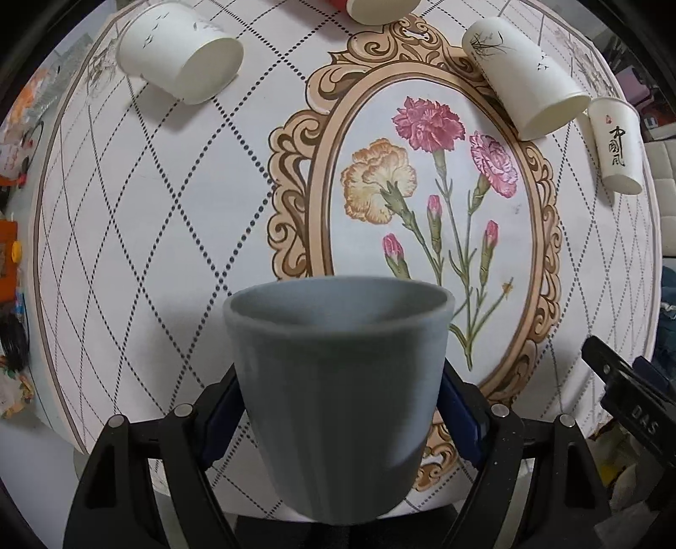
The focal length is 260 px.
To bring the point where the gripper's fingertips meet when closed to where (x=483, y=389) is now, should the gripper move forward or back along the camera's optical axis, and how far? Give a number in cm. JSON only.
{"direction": "forward", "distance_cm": 2.6}

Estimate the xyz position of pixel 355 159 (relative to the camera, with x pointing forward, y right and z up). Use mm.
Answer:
(139, 9, 74)

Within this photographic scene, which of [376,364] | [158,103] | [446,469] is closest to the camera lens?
[376,364]

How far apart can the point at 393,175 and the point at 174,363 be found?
190 mm

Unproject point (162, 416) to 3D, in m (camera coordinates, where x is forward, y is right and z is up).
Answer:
(0.153, -0.142, -0.104)

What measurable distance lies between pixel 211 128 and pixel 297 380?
16.4 cm

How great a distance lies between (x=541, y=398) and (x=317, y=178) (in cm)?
25.1

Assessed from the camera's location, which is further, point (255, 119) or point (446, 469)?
point (446, 469)

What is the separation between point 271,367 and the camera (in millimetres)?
68

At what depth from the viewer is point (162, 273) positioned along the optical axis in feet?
0.467

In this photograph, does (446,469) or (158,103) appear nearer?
(158,103)

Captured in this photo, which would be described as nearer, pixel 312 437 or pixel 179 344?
pixel 312 437

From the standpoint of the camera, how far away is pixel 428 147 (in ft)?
0.457

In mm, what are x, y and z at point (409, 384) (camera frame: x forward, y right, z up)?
(72, 21, -29)

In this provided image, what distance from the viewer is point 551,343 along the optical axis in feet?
0.512

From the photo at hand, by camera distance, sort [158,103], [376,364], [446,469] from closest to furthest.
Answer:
[376,364] → [158,103] → [446,469]

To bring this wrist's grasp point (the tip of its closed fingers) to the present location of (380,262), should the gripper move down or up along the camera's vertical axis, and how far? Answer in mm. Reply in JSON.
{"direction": "up", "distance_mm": 48}

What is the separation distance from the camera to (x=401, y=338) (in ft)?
0.224

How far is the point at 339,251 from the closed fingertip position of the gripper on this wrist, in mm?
56

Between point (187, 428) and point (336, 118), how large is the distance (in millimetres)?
172

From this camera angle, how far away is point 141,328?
0.145m

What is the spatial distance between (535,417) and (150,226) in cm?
34.8

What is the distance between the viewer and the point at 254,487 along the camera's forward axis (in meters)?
0.161

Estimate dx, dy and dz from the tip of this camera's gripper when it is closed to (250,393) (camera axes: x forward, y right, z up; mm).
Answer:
(-54, -29, -1)

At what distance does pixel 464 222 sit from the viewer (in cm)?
14.4

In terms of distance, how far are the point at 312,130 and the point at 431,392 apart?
5.95 inches

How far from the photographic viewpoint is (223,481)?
160 millimetres
